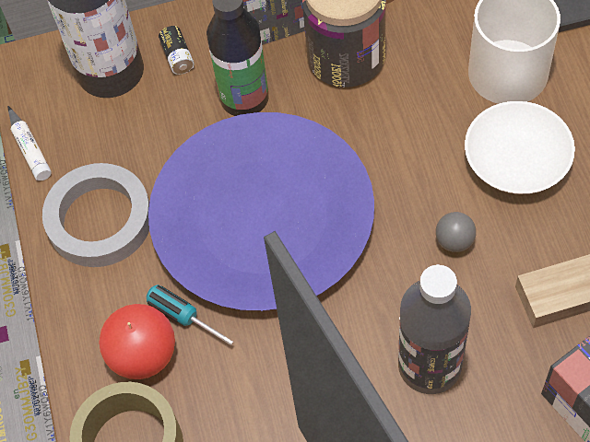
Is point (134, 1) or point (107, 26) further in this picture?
point (134, 1)

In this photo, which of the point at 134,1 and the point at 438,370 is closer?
the point at 438,370

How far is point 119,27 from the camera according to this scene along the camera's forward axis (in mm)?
1242

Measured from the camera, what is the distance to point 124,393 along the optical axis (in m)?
1.110

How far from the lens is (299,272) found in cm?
69.7

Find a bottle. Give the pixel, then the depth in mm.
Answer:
(433,331), 1020 mm

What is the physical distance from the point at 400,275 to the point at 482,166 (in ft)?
0.493

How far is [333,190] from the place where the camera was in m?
1.244

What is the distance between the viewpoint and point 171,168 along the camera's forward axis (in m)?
1.254

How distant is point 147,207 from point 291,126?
177 millimetres

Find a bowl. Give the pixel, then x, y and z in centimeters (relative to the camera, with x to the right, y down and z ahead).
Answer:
(519, 147), at (23.7, -7.7, 126.0)

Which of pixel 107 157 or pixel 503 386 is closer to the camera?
pixel 503 386

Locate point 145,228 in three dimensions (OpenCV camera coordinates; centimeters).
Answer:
(-15.4, 0.8, 122.9)

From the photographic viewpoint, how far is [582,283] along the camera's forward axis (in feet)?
3.799

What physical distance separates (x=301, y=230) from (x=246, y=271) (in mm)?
72

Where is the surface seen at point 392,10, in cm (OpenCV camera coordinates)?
(11.1, -24.0, 136.1)

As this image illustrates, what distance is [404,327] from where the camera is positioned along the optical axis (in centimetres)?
104.3

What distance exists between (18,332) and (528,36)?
1.051 meters

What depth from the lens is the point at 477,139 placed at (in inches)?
49.43
